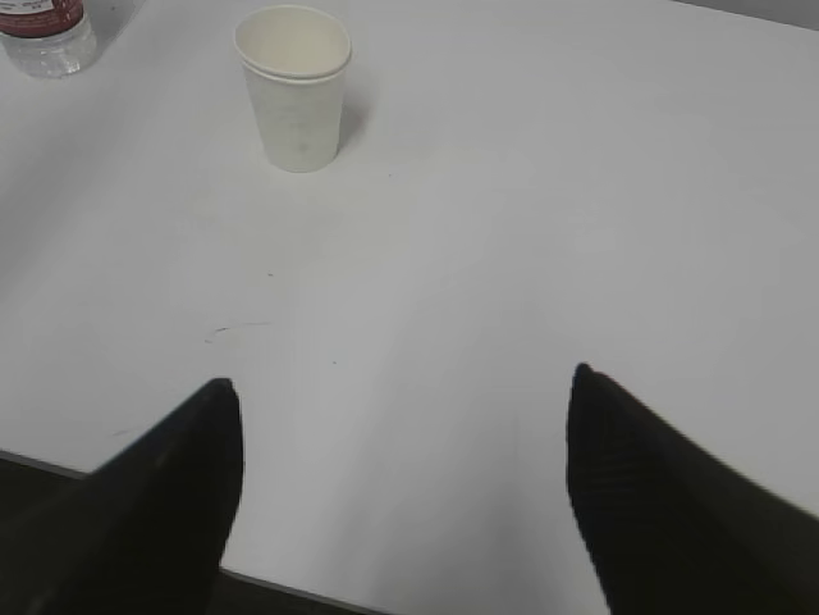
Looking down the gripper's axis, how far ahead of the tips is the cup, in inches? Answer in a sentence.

I'd say 14.0 inches.

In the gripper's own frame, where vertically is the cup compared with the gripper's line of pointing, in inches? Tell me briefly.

Roughly 1.6 inches up.

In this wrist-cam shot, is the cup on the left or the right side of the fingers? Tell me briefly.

From what I can see, left.

